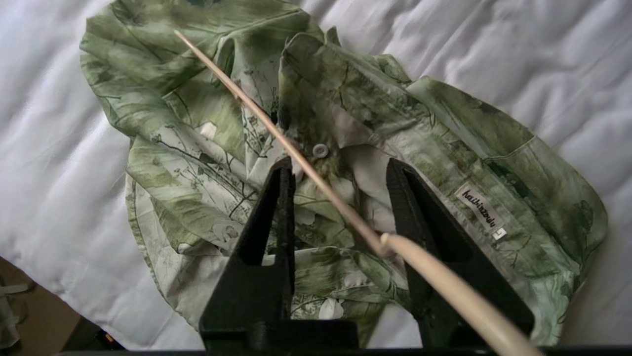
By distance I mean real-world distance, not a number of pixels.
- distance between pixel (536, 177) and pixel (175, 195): 31.4cm
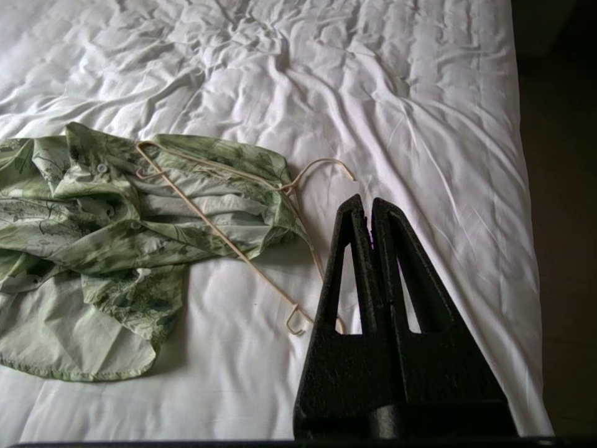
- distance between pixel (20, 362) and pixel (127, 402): 13.0cm
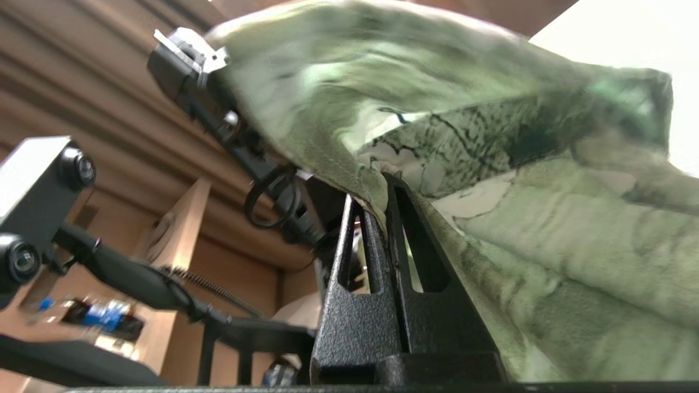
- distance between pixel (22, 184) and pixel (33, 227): 2.1cm
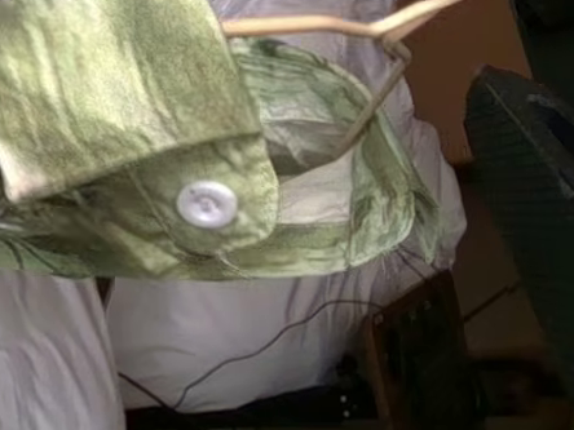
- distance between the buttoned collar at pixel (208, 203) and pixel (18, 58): 5.0cm
